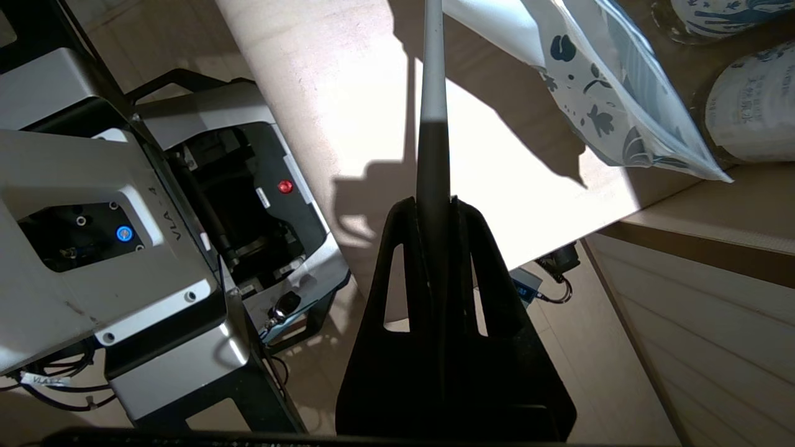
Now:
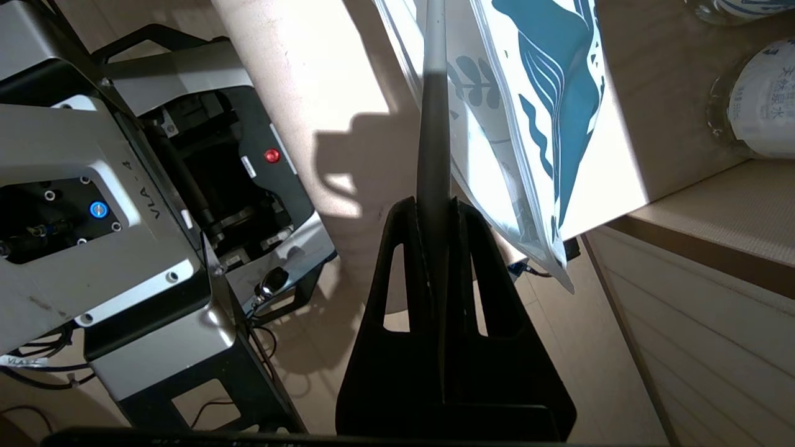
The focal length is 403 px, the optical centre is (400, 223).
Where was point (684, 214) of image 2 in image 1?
[671, 216]
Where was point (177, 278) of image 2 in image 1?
[195, 298]
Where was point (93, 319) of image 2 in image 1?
[115, 338]
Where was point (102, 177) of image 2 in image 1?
[130, 201]
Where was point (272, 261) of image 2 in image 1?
[284, 288]
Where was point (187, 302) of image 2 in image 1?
[204, 321]
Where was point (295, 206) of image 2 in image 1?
[307, 235]
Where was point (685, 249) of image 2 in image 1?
[673, 247]
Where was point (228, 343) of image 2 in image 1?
[242, 360]
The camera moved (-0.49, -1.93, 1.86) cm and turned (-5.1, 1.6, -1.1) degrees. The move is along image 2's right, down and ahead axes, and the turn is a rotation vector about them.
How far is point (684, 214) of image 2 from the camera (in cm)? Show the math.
In image 1: (671, 216)
Lens distortion: small
With the camera's turn undone = (671, 216) rotated by (5.1, -1.6, 1.1) degrees = (657, 185)
Parallax in y = 185 - 214 = -29 px
Pixels from centre = 185 - 223 = -38 px
Depth = (focal length * move down - pixels from centre * move ahead) / parallax = (403 * (-1.93) - (-38) * 1.86) / (-29) = (-777.79 - (-70.68)) / (-29) = -707.11 / (-29) = 24.4 cm
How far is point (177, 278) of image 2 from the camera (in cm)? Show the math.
In image 1: (195, 298)
Lens distortion: small
With the camera's turn undone = (195, 298) rotated by (5.1, -1.6, 1.1) degrees = (182, 258)
Parallax in y = 258 - 278 = -20 px
Pixels from centre = 258 - 223 = 35 px
Depth = (focal length * move down - pixels from centre * move ahead) / parallax = (403 * (-1.93) - 35 * 1.86) / (-20) = (-777.79 - 65.1) / (-20) = -842.89 / (-20) = 42.1 cm
